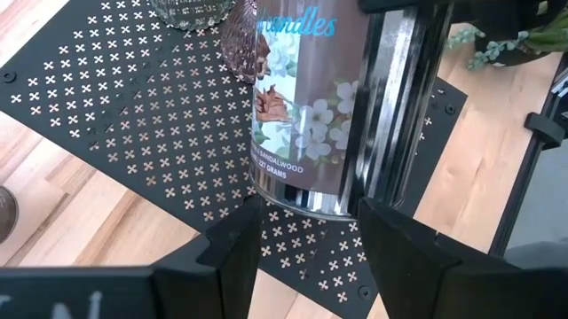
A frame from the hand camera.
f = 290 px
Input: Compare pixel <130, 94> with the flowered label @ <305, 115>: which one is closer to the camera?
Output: the flowered label @ <305, 115>
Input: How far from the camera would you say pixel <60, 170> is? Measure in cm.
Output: 32 centimeters
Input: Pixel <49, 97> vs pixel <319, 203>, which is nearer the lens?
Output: pixel <319, 203>
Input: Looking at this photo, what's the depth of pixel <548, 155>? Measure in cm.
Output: 42 centimeters
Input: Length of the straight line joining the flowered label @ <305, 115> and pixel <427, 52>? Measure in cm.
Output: 5 centimeters
